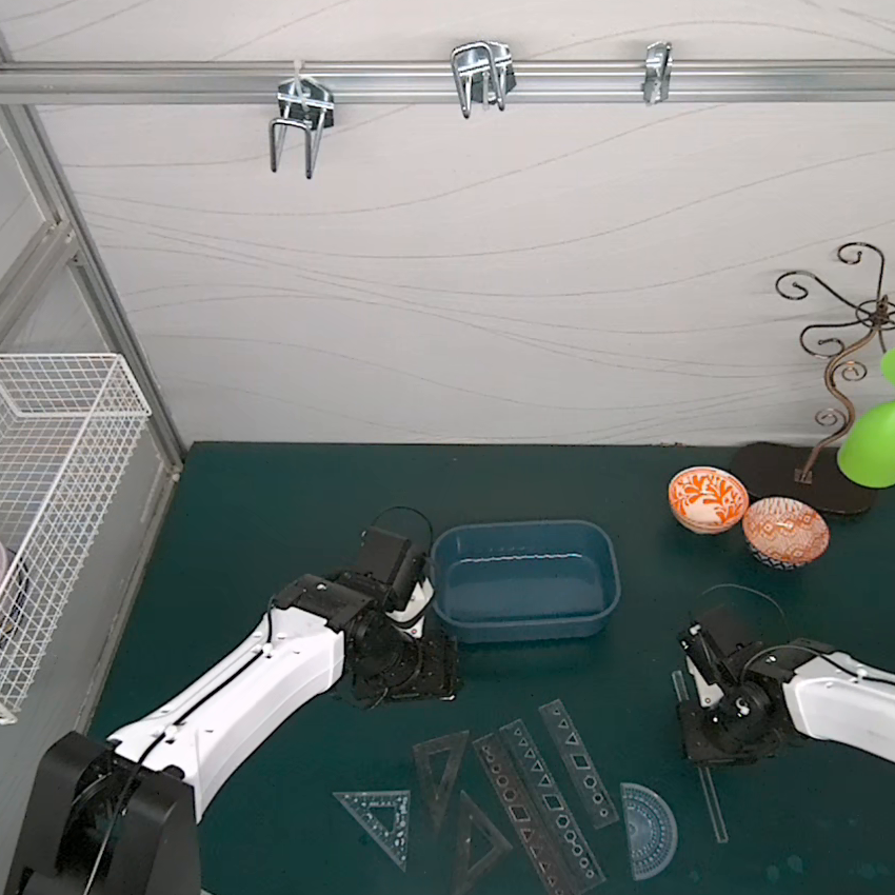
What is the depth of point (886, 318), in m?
0.943
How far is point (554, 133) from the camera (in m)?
0.894
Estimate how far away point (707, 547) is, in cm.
112.4
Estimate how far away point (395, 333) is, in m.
1.094
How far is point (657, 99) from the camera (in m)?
0.800
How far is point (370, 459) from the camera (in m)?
1.227
